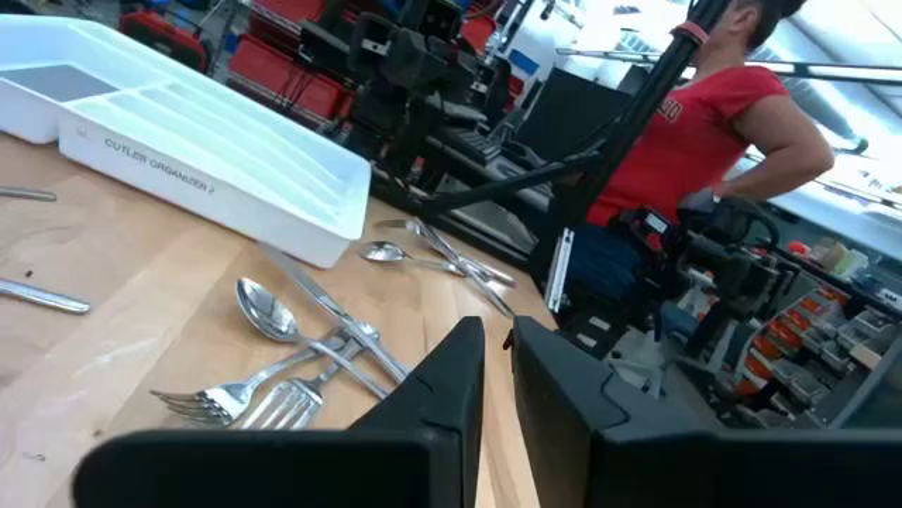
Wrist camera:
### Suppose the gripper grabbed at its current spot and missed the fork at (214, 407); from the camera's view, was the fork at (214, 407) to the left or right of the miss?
left

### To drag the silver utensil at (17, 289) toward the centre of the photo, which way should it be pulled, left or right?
right

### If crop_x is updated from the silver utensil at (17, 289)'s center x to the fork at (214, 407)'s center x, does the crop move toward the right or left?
right

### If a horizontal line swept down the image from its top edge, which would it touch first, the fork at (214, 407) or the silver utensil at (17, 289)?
the silver utensil

